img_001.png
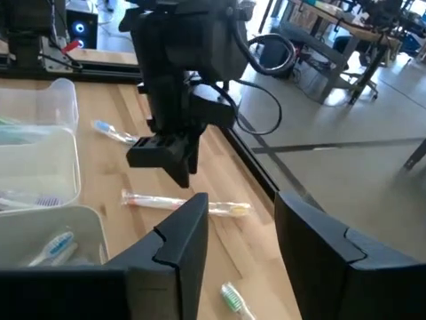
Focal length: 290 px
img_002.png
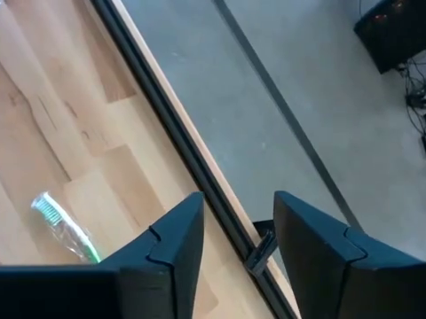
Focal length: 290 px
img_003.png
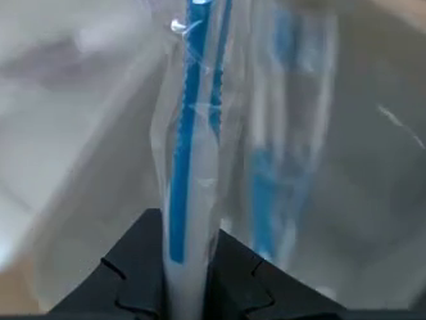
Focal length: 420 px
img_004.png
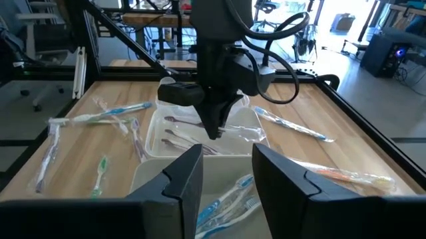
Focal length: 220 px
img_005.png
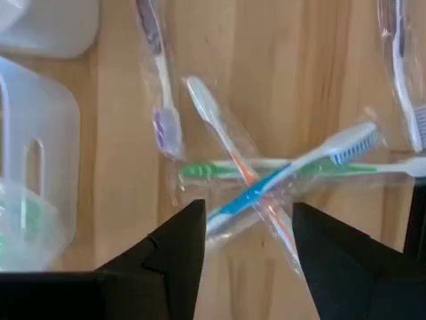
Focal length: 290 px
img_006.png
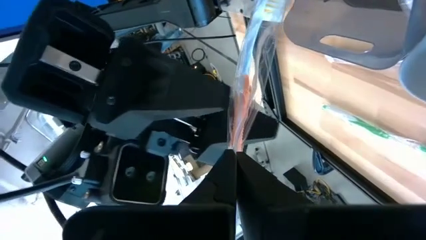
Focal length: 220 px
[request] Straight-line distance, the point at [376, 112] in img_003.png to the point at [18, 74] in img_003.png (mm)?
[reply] 186 millimeters
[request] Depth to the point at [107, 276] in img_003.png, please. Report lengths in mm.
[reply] 68 millimeters
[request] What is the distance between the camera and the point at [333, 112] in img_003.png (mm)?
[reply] 232 millimeters
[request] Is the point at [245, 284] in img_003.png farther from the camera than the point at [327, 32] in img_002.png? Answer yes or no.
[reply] no
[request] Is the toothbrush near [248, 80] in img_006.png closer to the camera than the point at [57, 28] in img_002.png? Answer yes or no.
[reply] yes
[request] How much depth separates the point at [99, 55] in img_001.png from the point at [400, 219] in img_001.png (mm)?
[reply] 1296 millimeters
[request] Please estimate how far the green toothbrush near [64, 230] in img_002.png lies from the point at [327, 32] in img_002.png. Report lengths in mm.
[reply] 2339 millimeters
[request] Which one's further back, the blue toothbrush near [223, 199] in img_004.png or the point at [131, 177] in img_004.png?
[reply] the point at [131, 177] in img_004.png
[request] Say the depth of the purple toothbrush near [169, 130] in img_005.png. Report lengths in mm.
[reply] 197 millimeters
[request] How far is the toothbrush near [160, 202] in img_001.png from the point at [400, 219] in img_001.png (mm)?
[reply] 2174 millimeters
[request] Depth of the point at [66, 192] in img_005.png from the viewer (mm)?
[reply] 192 millimeters
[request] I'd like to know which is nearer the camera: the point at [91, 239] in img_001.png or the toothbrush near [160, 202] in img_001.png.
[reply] the point at [91, 239] in img_001.png
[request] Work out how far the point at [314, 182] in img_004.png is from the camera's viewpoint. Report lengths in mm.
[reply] 68 millimeters
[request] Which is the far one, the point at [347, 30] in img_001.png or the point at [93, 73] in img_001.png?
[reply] the point at [347, 30] in img_001.png
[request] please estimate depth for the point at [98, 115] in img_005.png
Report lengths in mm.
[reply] 196 millimeters
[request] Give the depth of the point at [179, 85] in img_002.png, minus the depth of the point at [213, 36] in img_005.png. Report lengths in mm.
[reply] 1239 millimeters
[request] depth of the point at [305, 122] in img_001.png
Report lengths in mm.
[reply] 2828 millimeters
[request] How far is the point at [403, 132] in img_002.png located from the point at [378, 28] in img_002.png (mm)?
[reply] 823 millimeters
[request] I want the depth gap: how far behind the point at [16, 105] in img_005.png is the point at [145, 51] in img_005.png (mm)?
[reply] 59 millimeters
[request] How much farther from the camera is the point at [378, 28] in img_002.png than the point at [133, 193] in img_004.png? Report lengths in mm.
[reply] 2098 millimeters
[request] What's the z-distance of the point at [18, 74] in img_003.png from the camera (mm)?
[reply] 204 millimeters
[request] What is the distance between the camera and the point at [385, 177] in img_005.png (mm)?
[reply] 201 millimeters
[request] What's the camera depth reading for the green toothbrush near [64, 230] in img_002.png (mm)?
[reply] 299 millimeters
